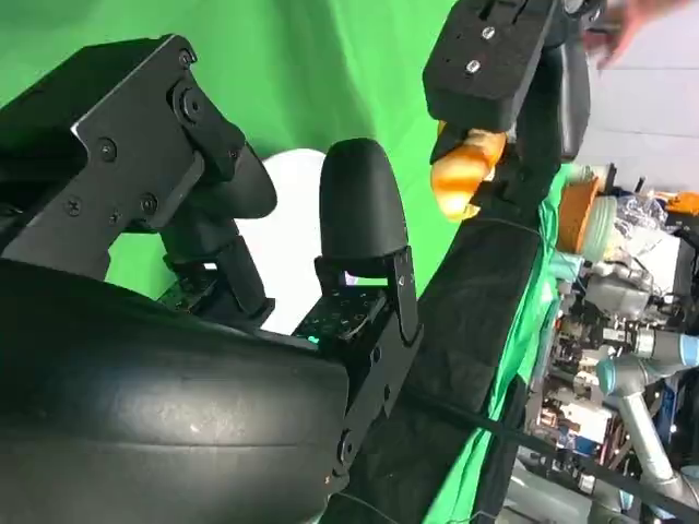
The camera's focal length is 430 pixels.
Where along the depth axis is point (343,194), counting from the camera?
around 4.8 inches
